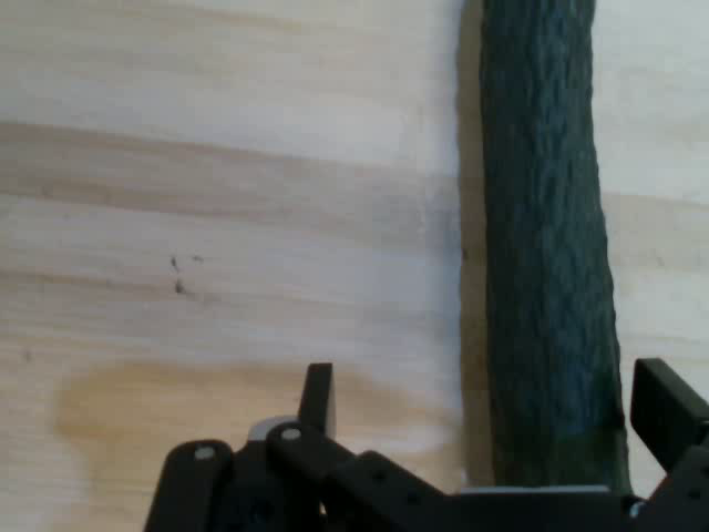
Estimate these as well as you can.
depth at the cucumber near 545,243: 188 mm.
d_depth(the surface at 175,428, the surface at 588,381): 33 mm.
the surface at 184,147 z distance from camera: 230 mm.
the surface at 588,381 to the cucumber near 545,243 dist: 39 mm.
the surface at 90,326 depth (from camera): 216 mm.
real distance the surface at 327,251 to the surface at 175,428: 75 mm.
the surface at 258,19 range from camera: 243 mm.
